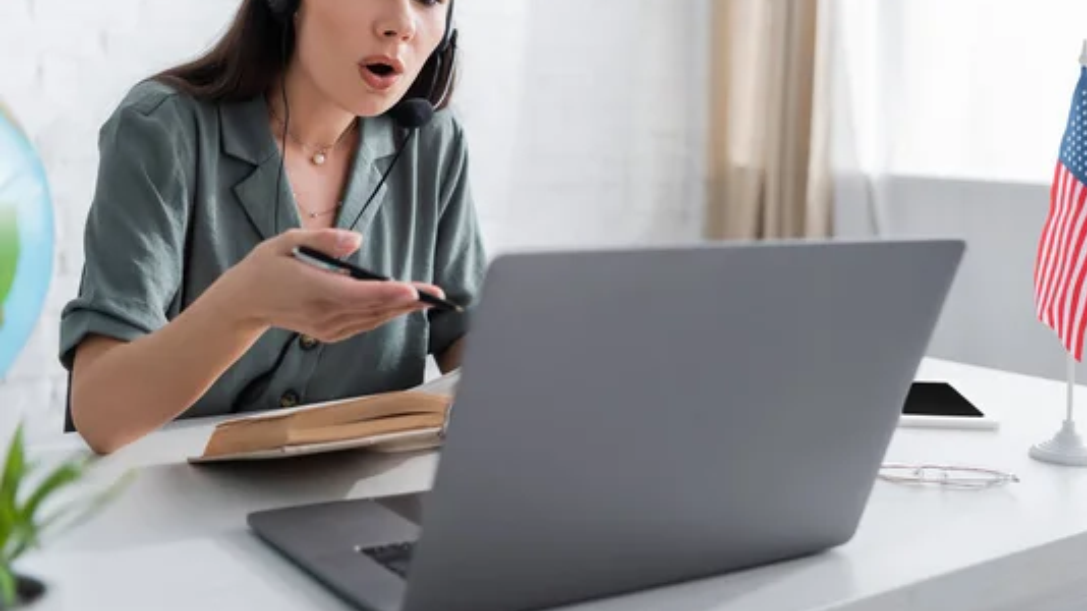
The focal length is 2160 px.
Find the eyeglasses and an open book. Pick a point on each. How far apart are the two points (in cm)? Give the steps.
Eyeglasses: at (943, 475), depth ≈ 184.5 cm
Open book: at (338, 426), depth ≈ 182.8 cm
Difference in the image plane ≈ 51.7 cm
Depth difference = 184.5 − 182.8 = 1.7 cm
Distance = √(difference in the image plane² + depth difference²) = √(51.7² + 1.7²) = 51.7 cm
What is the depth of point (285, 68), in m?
2.33
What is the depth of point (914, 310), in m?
1.59
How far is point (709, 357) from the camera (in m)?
1.50
